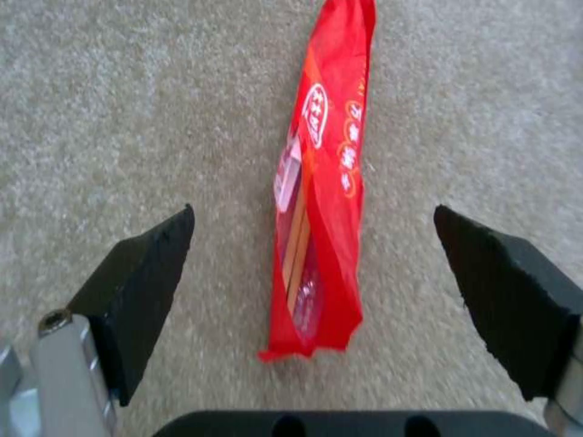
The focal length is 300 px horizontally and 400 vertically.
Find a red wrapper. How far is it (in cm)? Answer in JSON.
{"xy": [322, 201], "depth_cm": 16.3}
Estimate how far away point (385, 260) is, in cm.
20.3
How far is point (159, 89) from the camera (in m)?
0.21
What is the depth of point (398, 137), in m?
0.23
